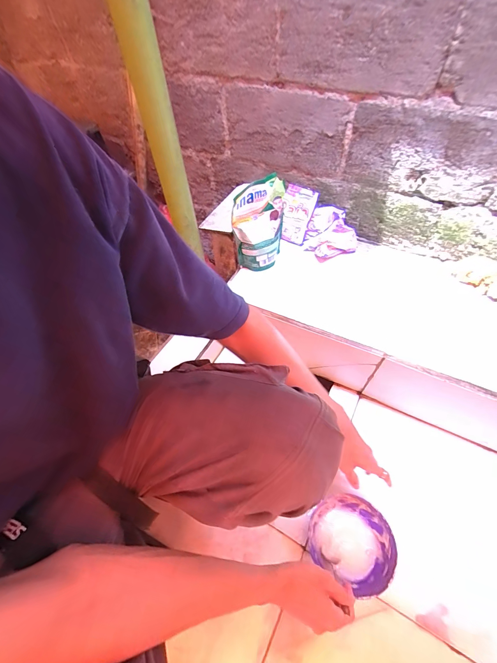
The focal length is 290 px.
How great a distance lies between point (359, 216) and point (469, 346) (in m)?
0.428

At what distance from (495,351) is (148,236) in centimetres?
80.0

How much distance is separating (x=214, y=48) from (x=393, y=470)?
1051 mm

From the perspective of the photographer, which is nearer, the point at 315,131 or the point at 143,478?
the point at 143,478

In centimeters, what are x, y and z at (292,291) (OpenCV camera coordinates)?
(12.8, -11.8, 84.6)

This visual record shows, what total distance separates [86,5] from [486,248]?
1.115 metres

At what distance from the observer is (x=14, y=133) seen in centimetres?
16.3

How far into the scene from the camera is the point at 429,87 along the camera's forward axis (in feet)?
1.815

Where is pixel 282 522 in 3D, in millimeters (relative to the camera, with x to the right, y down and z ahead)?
(72, 398, 602)

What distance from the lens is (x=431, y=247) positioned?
740 millimetres

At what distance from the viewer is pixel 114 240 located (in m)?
0.223

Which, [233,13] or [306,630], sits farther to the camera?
[233,13]

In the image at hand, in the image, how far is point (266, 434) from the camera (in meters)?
0.238

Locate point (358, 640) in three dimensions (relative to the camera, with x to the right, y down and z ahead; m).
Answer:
(0.191, 0.538, 0.502)

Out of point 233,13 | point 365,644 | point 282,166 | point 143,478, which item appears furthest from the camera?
point 282,166

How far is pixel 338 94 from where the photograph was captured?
60.7cm

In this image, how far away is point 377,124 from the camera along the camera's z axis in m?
0.614

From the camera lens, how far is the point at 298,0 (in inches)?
21.33

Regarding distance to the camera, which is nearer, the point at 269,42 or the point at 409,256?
the point at 269,42

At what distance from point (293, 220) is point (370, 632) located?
2.910 feet

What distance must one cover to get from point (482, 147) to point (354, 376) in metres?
0.533

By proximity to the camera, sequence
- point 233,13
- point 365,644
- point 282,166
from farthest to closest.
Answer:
point 282,166
point 233,13
point 365,644

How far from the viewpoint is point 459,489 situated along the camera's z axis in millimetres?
648
